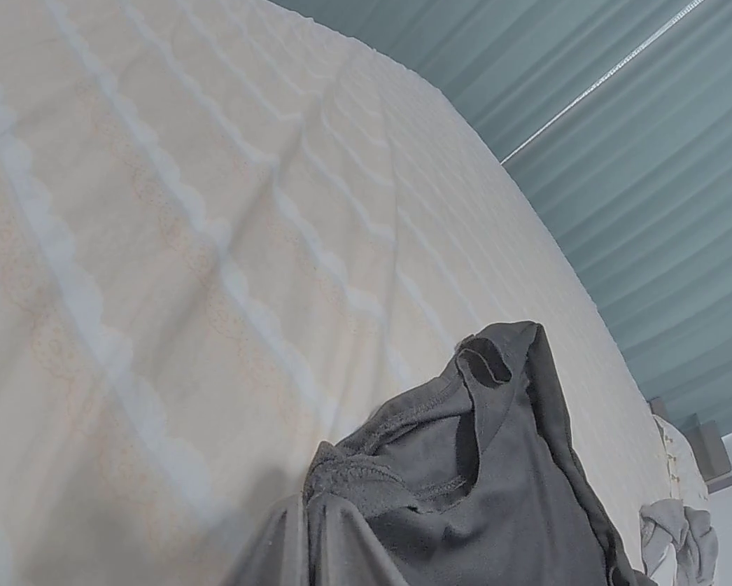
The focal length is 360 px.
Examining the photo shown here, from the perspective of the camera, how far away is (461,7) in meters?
1.362

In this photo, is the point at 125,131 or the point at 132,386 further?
the point at 125,131

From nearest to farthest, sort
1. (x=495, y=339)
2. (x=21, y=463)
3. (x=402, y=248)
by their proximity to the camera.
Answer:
(x=21, y=463), (x=495, y=339), (x=402, y=248)

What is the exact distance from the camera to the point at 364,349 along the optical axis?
21.7 cm

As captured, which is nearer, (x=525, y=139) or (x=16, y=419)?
(x=16, y=419)

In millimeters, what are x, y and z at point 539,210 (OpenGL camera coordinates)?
(756, 358, -1512)

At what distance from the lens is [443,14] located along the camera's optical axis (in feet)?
4.612

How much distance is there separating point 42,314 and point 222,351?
77mm

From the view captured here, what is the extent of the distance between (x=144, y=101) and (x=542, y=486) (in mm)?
421

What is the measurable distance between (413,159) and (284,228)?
326 mm

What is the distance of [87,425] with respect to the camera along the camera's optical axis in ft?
0.320

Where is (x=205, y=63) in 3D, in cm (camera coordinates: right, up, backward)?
(-13.1, 20.1, -26.4)

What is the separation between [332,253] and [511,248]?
0.489m

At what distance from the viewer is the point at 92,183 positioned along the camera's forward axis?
0.142 meters

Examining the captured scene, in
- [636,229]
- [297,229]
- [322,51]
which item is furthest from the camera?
[636,229]

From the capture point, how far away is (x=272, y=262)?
0.664 ft

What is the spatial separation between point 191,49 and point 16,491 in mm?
339

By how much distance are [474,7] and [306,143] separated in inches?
63.47

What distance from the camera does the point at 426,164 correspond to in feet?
1.730

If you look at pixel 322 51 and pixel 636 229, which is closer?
pixel 322 51

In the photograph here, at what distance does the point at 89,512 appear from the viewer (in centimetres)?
8.5

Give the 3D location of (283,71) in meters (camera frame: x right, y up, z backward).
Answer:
(-0.083, 0.244, -0.357)

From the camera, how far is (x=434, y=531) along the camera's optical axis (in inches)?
6.34
